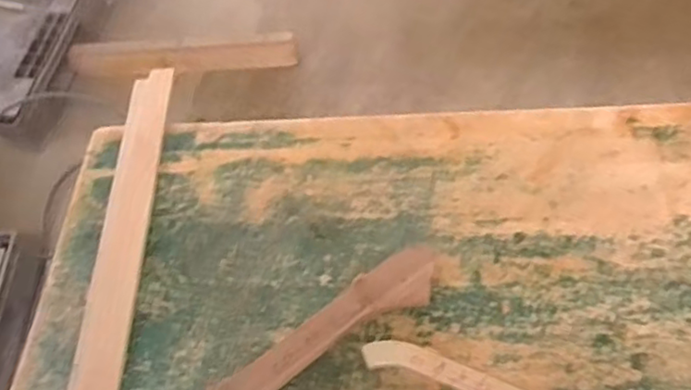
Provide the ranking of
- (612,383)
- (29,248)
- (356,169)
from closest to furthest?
(612,383) < (356,169) < (29,248)

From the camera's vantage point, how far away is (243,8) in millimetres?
2491

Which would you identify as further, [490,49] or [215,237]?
[490,49]

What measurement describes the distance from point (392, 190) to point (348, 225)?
3.52 inches

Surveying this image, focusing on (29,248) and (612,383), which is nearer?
(612,383)

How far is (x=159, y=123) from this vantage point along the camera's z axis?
110.6cm

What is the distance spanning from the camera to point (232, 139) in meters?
1.082

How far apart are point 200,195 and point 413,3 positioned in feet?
5.327

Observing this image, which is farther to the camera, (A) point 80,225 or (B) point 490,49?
(B) point 490,49

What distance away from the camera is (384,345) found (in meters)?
0.816

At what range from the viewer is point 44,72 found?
7.545ft

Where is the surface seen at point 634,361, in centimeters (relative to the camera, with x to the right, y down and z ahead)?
(36.9, 21.3, 77.7)

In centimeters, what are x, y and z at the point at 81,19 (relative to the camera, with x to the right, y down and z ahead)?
(-95.0, -62.6, 242.3)

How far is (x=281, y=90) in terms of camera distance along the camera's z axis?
7.250 feet

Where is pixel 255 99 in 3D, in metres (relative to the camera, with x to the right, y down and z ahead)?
(-0.297, -0.314, 2.180)

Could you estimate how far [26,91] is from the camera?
2232 millimetres

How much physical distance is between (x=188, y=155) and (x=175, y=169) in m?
0.035

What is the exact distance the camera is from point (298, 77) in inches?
88.32

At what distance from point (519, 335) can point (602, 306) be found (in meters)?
0.120

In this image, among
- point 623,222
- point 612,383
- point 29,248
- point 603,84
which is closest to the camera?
point 612,383

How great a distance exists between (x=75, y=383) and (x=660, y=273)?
0.806m

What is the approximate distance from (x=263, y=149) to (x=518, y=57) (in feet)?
4.706

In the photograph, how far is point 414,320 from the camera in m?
0.851
